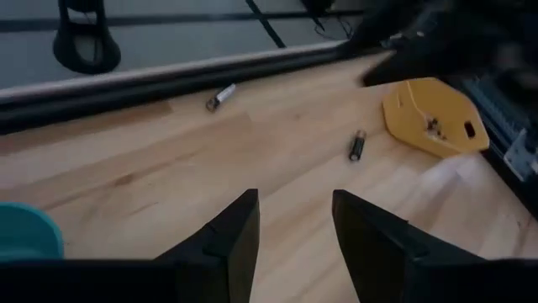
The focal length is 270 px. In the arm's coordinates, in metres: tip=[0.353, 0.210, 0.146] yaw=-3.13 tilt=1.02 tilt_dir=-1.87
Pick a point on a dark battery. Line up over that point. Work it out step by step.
Dark battery: pixel (357, 146)
Going straight down, the gripper lands at: (203, 269)
Offset right in the image ≈ 0.171 m
Offset up in the image ≈ 0.160 m
Image right, in the arm's axes = (cos(yaw), sin(yaw)) = (cos(-3.13), sin(-3.13)) = (-1.000, -0.012)
Image up, in the arm's axes = (-sin(yaw), cos(yaw)) = (0.012, -1.000)
Move = offset right · image right + offset up · image up = 0.171 · (-1.000, -0.012) + 0.160 · (0.012, -1.000) = (-0.169, -0.162) m
Target = tip + move = (0.353, 0.210) + (-0.169, -0.162) = (0.184, 0.048) m
Length of the move = √((-0.169)² + (-0.162)²) = 0.234 m
Lined up before the move (within 0.02 m)? 0.234 ≥ 0.02, so no
